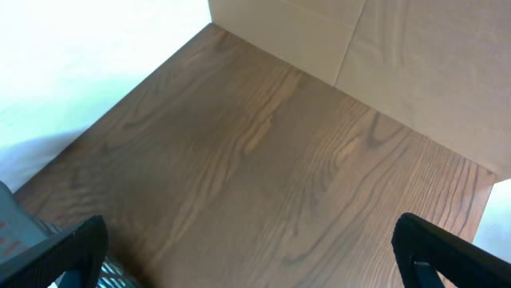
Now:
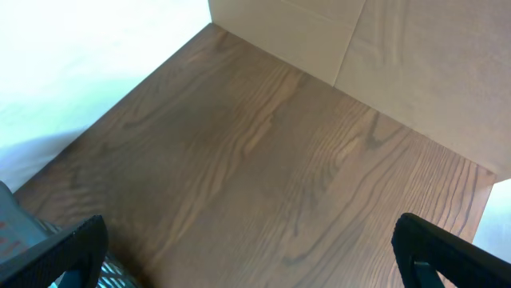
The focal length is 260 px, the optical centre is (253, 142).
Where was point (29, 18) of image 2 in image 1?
[29, 18]
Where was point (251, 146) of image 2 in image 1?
[251, 146]
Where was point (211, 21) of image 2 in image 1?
[211, 21]
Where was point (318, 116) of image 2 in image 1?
[319, 116]
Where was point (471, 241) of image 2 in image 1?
[471, 241]
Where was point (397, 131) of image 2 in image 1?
[397, 131]
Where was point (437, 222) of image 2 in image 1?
[438, 222]
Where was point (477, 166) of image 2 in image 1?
[478, 166]
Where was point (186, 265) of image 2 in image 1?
[186, 265]
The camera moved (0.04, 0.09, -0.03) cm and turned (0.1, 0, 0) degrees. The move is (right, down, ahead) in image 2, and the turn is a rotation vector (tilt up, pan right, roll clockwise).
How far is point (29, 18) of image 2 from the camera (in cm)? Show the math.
Same point in image 1: (29, 18)
Lens distortion: small
With the camera's turn undone = (29, 18) rotated by (-0.1, 0, 0) degrees = (29, 19)
Shift in y = 19 − 18 = 1 px, too small to triangulate
Estimated depth ≈ 41.5 cm
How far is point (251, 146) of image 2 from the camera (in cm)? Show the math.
Same point in image 1: (251, 146)
Lens distortion: small
With the camera's turn undone = (251, 146) rotated by (-0.1, 0, 0) degrees = (251, 146)
Shift in x = 251 − 251 = 0 px, too small to triangulate
Estimated depth ≈ 58.9 cm
